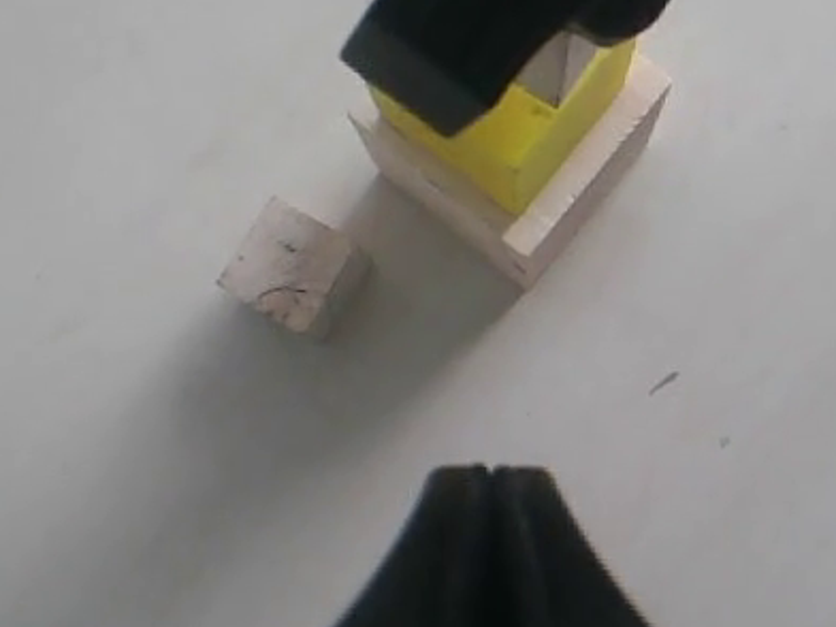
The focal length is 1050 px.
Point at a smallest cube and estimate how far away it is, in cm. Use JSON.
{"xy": [295, 269], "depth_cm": 38.8}
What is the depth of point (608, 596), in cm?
8.9
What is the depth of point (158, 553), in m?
0.41
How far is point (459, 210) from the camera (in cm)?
36.4
